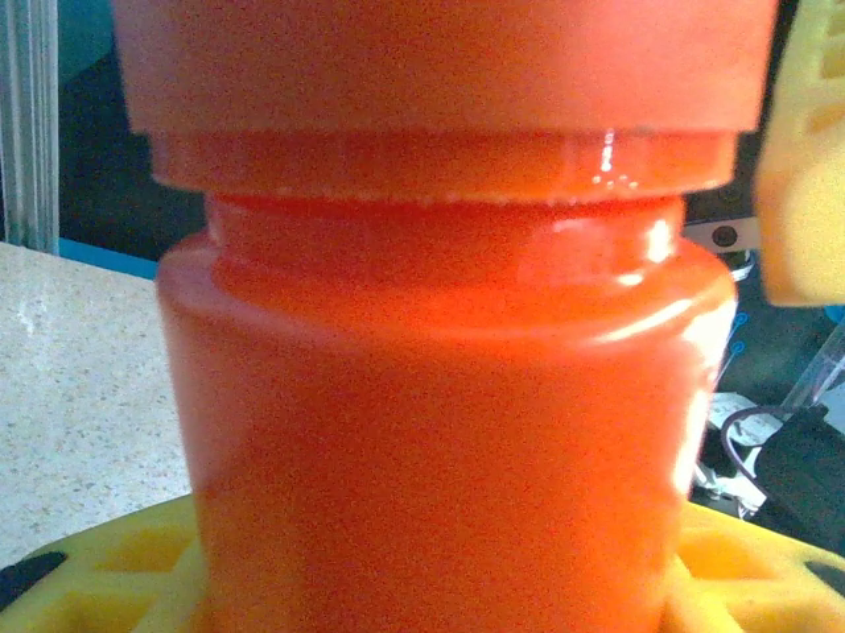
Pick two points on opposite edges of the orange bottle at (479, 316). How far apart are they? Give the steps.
Actual size ≈ 5.8 cm
Edge pixels: (164, 316), (730, 316)
Size in pixels = 730 - 164 = 566 px
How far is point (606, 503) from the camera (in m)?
0.050
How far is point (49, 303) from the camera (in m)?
0.485
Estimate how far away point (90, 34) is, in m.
0.530
